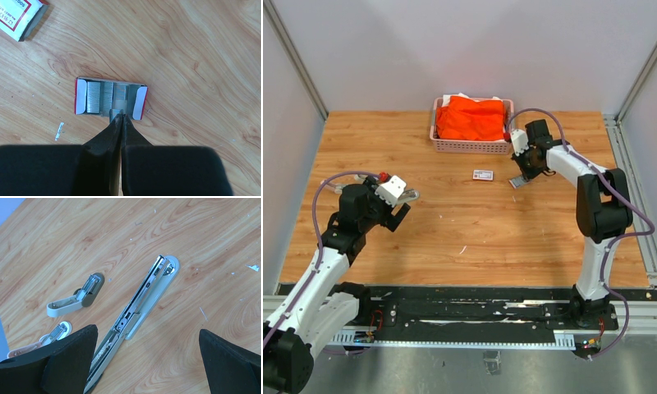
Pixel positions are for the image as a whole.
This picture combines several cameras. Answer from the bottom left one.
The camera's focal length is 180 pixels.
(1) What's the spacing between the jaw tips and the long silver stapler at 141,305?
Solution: 13.3 centimeters
